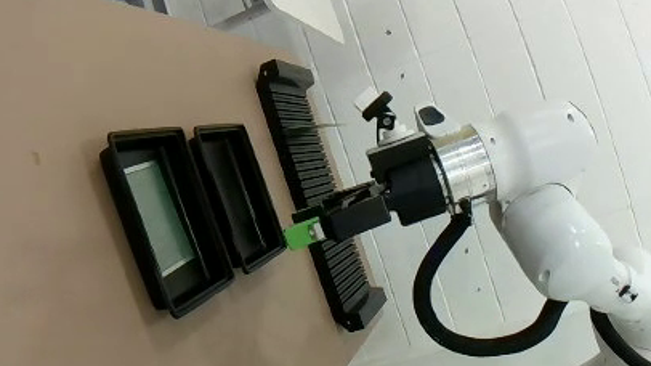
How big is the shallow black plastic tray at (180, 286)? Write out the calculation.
Physical size ≈ 19.2 cm
Edge pixels: (135, 130), (198, 304)
Size in pixels = √((198 − 135)² + (304 − 130)²) = 185 px
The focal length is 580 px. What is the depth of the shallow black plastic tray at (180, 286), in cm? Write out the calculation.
Depth = focal length × physical size ÷ size in pixels = 580 × 19.2 ÷ 185 = 60.2 cm
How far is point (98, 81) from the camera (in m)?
0.544
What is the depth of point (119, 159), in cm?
51.1
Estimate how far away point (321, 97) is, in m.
2.185
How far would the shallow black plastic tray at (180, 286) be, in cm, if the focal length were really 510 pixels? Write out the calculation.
Depth = focal length × physical size ÷ size in pixels = 510 × 19.2 ÷ 185 = 52.9 cm
